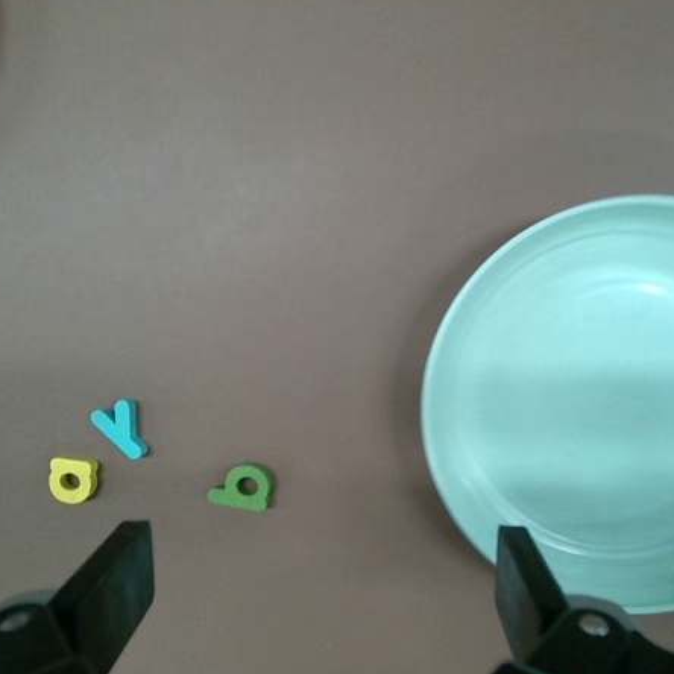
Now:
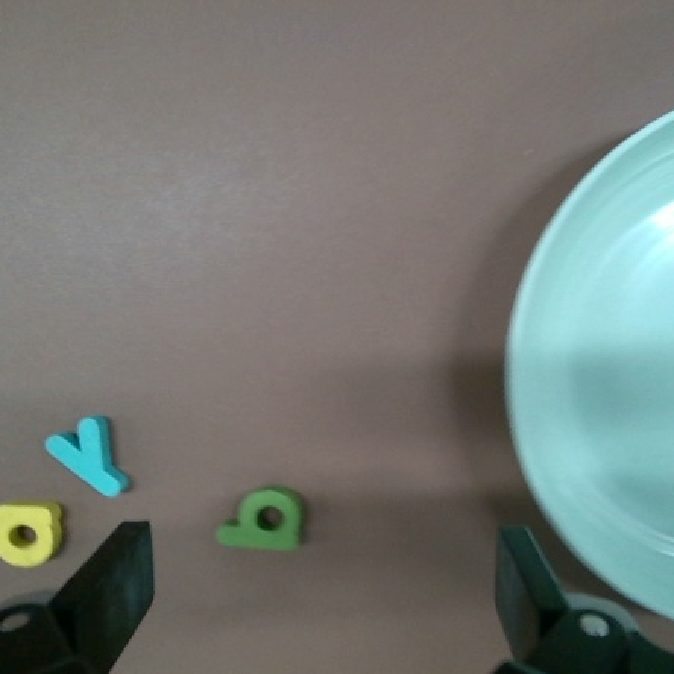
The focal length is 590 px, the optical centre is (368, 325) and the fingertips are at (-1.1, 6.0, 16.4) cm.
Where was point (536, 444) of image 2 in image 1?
[442, 449]
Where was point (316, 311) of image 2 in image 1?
[293, 333]
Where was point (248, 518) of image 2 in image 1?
[231, 484]
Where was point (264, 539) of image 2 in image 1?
[242, 501]
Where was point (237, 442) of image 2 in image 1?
[228, 427]
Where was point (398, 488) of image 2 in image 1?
[345, 472]
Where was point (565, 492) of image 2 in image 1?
[466, 488]
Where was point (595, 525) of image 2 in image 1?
[488, 517]
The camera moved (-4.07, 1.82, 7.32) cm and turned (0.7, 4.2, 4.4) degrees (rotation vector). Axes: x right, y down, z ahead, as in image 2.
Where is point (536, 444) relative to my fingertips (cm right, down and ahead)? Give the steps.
Same point in image 1: (442, 449)
Lens distortion: small
With the camera's turn undone = (442, 449) rotated by (-0.7, -4.2, -4.4) degrees = (408, 451)
Disparity in x = 408 - 536 = -128 px
Pixels from centre = 408 - 368 = 40 px
Depth = (focal length * move right - pixels from centre * move ahead) / disparity = (590 * (-4.07) - 40 * 7.32) / (-128) = (-2401.3 - 292.8) / (-128) = -2694.1 / (-128) = 21.0 cm
Right of the camera = (x - centre x) * depth / focal length = (536 - 368) * 21.0 / 590 = 6.0 cm
Down from the camera = (y - centre y) * depth / focal length = (444 - 325) * 21.0 / 590 = 4.2 cm
From the fingertips = (right, down, depth) - fingertips = (6.0, 4.2, 21.0) - (-1.1, 6.0, 16.4) = (7.1, -1.8, 4.6) cm
Would closing now pinch that exact spot? no
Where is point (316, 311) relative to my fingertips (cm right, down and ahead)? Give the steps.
Same point in image 1: (293, 333)
Lens distortion: small
With the camera's turn undone = (293, 333) rotated by (-0.7, -4.2, -4.4) degrees = (250, 348)
Disparity in x = 250 - 316 = -66 px
Pixels from centre = 250 - 368 = -118 px
Depth = (focal length * move right - pixels from centre * move ahead) / disparity = (590 * (-4.07) - (-118) * 7.32) / (-66) = (-2401.3 - (-863.76)) / (-66) = -1537.54 / (-66) = 23.3 cm
Right of the camera = (x - centre x) * depth / focal length = (316 - 368) * 23.3 / 590 = -2.1 cm
Down from the camera = (y - centre y) * depth / focal length = (311 - 325) * 23.3 / 590 = -0.6 cm
From the fingertips = (right, down, depth) - fingertips = (-2.1, -0.6, 23.3) - (-1.1, 6.0, 16.4) = (-1.0, -6.6, 6.9) cm
Would closing now pinch that exact spot? no
